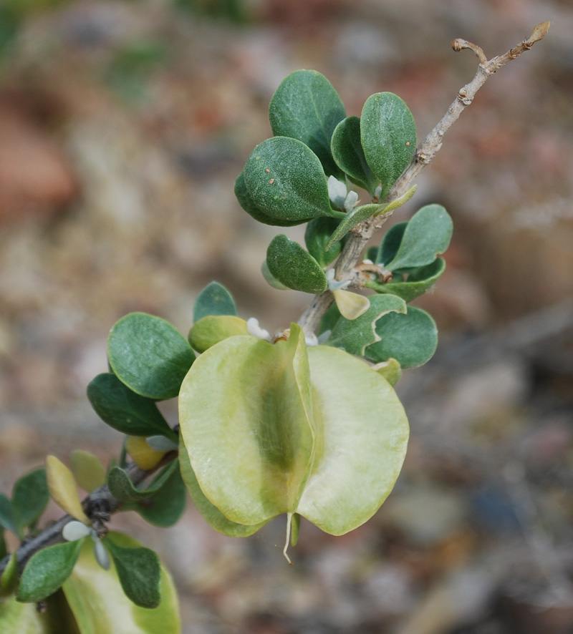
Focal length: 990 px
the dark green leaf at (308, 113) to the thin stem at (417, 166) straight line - 17 millimeters
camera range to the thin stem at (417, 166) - 121 millimeters
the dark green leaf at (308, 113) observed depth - 128 millimeters
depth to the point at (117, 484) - 124 millimeters
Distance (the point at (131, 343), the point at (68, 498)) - 22 millimeters
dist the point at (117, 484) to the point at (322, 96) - 56 millimeters
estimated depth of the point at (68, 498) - 128 millimeters
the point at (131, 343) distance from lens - 126 millimeters
